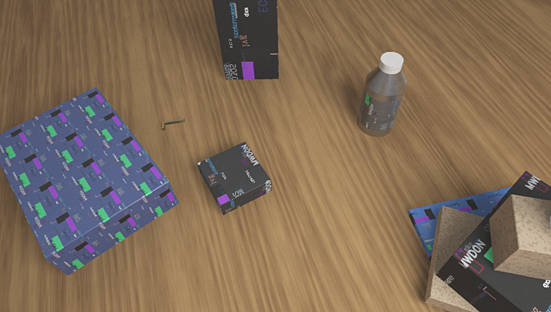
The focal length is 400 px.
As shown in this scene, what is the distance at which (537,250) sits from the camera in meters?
0.364

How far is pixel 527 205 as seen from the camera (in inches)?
15.38

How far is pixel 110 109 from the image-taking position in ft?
1.969

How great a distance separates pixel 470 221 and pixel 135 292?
0.429m

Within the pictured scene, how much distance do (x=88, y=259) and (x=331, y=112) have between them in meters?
0.418

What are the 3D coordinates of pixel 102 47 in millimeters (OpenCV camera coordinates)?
(-333, -210, 779)

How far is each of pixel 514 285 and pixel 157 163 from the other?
483 mm

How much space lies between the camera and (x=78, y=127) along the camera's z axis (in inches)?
22.91

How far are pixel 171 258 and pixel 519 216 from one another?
40.2 centimetres

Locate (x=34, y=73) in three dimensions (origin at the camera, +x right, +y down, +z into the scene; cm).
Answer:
(-44.3, -15.1, 74.0)

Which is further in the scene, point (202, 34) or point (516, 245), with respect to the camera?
point (202, 34)

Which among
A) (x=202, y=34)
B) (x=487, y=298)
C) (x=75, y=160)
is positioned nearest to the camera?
(x=487, y=298)

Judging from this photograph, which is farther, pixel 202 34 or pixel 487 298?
pixel 202 34

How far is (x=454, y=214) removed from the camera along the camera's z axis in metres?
0.515

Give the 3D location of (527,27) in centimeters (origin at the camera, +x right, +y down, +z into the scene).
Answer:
(48.7, -24.8, 77.8)

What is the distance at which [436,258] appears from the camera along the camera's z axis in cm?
48.3

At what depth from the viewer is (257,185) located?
1.812 feet

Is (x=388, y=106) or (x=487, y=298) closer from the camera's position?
(x=487, y=298)

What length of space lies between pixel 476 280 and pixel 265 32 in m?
0.448

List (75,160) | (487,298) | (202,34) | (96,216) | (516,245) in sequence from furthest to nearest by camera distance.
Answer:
(202,34) > (75,160) > (96,216) > (487,298) > (516,245)

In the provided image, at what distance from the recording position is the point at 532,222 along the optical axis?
1.247 ft

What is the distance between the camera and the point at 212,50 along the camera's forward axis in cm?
76.4

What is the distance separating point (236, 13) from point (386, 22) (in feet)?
1.129
